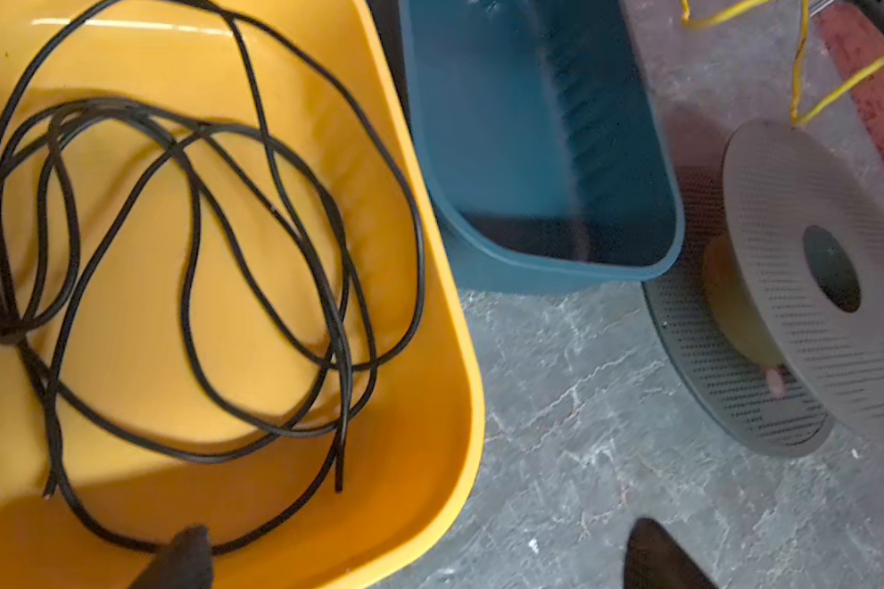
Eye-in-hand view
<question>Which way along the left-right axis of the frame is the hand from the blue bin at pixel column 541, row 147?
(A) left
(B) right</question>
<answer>(A) left</answer>
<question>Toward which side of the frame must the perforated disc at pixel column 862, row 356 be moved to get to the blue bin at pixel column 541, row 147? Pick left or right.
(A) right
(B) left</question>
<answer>(B) left</answer>
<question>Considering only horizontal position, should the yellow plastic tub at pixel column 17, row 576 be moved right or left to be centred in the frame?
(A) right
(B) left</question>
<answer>(A) right</answer>
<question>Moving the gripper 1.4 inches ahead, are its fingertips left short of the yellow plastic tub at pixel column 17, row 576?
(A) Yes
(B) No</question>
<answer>(A) Yes</answer>
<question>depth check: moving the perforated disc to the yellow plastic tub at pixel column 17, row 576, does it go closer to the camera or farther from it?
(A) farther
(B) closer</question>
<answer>(B) closer</answer>
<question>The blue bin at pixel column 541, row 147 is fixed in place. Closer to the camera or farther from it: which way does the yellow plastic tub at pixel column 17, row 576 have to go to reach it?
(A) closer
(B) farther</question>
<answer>(B) farther</answer>
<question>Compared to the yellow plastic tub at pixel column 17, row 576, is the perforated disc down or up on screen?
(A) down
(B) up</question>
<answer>(B) up</answer>
